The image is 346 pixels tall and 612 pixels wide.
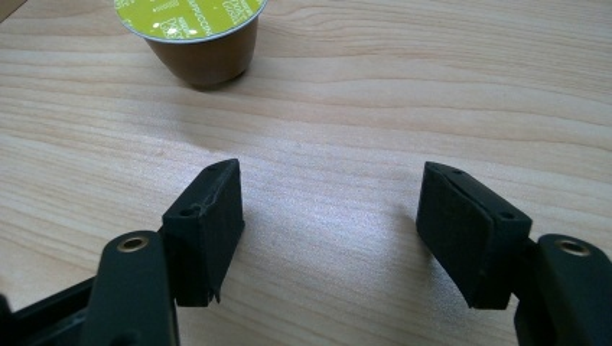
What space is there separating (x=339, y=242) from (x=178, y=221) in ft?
0.19

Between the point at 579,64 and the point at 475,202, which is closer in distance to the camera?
the point at 475,202

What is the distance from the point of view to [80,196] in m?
0.11

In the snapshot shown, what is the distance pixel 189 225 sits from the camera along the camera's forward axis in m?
0.06

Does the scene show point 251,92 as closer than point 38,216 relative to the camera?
No

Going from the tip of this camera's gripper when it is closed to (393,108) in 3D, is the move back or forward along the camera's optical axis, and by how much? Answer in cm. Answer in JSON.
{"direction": "forward", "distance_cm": 2.1}

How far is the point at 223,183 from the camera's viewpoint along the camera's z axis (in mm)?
77

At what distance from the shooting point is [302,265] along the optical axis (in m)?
0.10

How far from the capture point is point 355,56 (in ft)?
0.48

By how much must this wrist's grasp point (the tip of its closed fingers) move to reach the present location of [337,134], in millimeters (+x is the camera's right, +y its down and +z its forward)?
(4, -24, 14)

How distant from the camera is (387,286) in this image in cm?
9.9

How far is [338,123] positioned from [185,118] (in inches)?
2.47

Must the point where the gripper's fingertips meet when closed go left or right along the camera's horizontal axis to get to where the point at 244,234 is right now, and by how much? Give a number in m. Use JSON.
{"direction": "left", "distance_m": 0.029}

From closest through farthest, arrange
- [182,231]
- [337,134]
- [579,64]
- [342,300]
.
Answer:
[182,231]
[342,300]
[337,134]
[579,64]

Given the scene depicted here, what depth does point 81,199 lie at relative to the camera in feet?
0.36

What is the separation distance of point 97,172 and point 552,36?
0.22 m

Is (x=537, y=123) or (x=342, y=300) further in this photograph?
(x=537, y=123)

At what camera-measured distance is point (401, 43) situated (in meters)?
0.15

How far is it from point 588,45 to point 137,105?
8.52 inches

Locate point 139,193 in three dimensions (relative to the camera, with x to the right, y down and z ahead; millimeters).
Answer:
(-59, 7, 112)

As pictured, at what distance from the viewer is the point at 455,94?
0.14 metres

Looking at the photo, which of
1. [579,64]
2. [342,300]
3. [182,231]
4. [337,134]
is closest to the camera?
[182,231]

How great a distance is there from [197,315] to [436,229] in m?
0.07

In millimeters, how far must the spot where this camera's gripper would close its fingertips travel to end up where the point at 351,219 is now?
11

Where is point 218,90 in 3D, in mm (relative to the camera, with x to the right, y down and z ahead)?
(-37, -36, 136)

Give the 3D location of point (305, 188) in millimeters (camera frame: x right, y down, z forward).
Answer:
(0, 5, 114)

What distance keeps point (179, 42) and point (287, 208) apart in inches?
2.54
